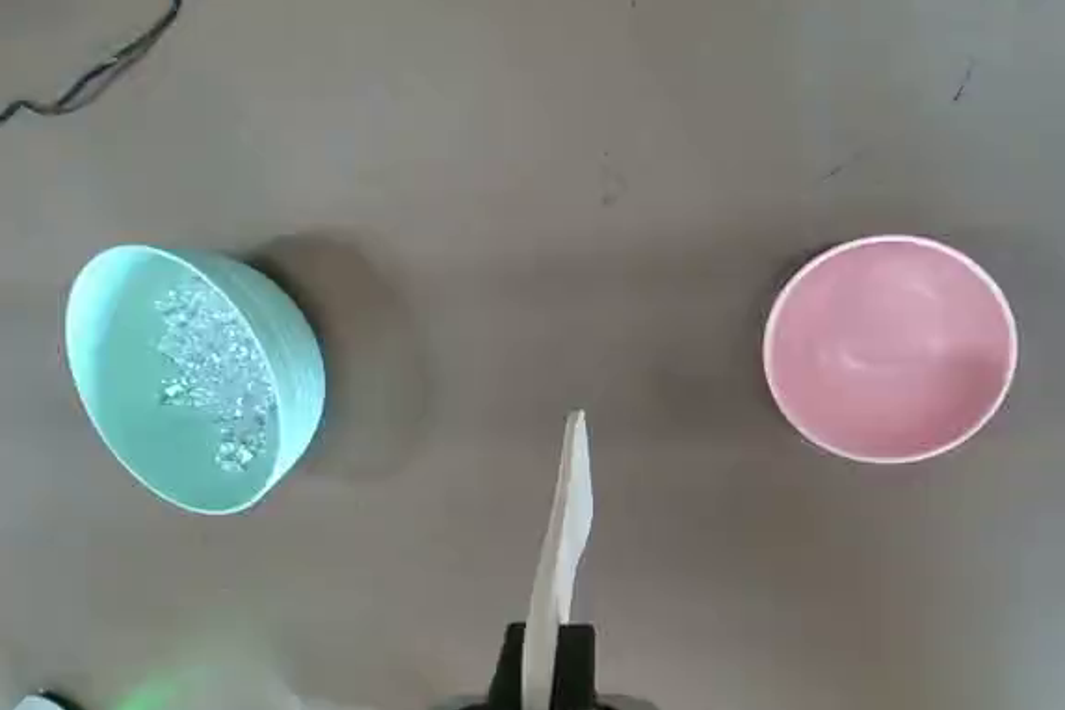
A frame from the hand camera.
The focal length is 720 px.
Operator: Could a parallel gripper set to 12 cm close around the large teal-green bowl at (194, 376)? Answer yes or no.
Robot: No
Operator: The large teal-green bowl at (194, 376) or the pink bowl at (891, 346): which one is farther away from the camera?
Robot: The large teal-green bowl
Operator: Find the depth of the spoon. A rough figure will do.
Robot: Around 19 cm
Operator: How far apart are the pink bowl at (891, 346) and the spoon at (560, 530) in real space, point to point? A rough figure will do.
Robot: Around 29 cm
